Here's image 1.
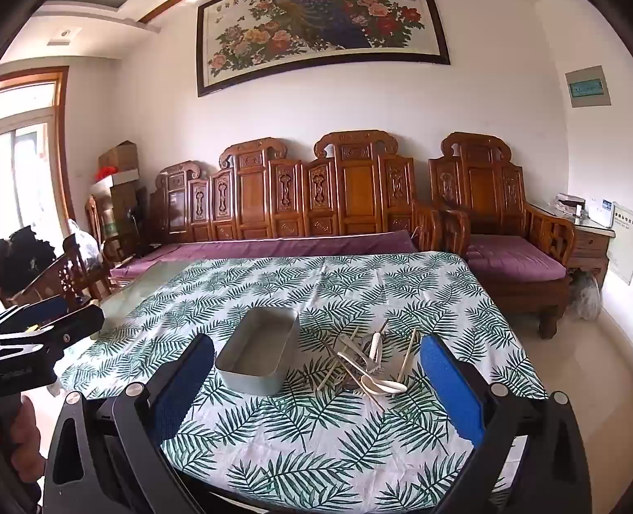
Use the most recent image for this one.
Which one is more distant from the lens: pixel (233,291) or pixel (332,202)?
Pixel (332,202)
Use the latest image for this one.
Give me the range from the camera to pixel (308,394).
0.39 m
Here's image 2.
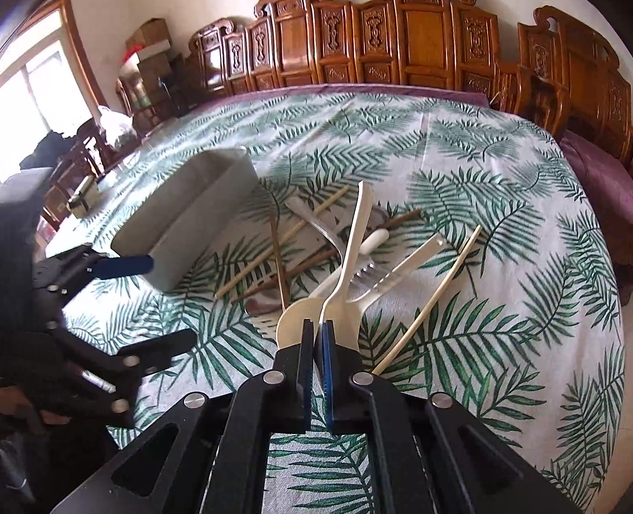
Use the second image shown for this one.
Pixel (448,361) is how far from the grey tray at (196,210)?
0.27 m
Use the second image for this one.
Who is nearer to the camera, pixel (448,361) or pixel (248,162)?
Pixel (448,361)
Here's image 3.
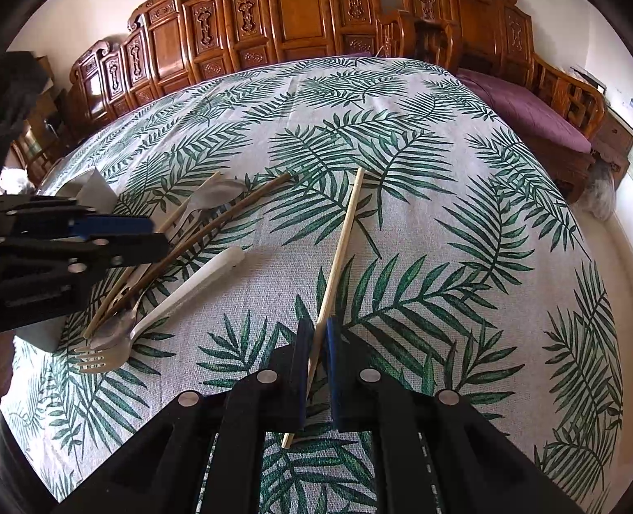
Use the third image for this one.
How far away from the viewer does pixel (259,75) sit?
0.42 m
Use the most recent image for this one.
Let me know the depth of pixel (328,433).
0.10 m
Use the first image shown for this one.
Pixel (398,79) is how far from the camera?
1.25 m
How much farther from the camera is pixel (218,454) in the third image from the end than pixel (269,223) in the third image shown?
0.10 m
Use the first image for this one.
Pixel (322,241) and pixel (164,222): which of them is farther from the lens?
Pixel (164,222)
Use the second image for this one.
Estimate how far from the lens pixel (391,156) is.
0.32 m
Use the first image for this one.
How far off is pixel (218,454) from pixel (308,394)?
0.19 m
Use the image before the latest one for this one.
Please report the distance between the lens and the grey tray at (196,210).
0.25 m
